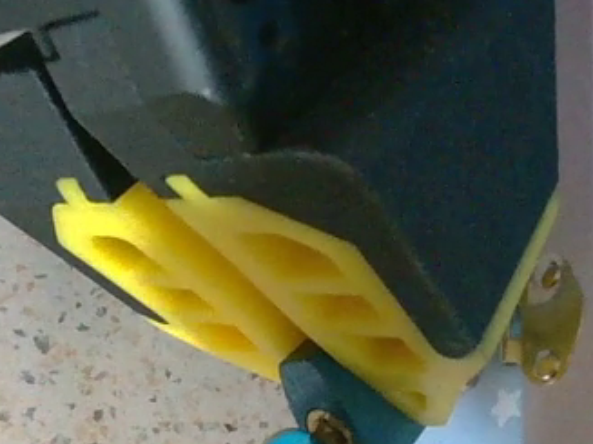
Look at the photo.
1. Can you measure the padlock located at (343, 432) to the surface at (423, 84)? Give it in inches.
About 2 inches.
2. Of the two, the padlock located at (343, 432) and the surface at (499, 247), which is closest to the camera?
The surface at (499, 247).
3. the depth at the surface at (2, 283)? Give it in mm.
About 162 millimetres.
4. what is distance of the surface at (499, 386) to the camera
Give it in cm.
About 13 centimetres.
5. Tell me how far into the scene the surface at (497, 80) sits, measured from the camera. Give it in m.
About 0.08 metres.
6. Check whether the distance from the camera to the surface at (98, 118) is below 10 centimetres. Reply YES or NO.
YES.
